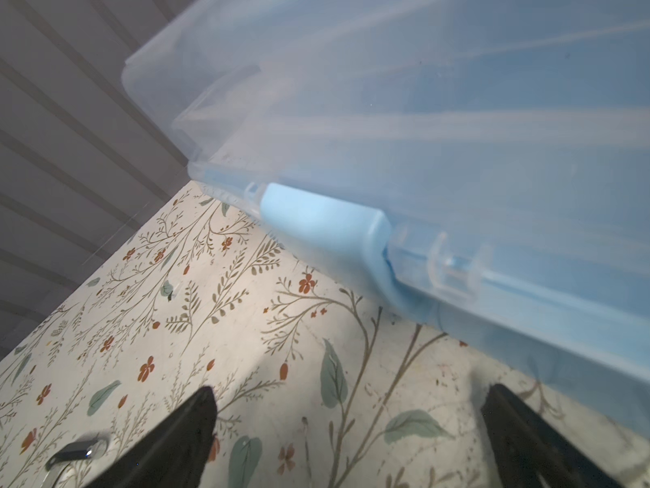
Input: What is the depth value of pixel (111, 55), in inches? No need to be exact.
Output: 14 in
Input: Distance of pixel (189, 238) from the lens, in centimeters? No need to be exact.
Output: 31 cm
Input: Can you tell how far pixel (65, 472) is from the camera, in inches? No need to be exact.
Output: 8 in
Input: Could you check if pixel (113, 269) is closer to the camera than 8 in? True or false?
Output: False
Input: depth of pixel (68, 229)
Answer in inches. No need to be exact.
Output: 16 in
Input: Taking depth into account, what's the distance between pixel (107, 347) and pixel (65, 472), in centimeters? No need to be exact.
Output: 9 cm
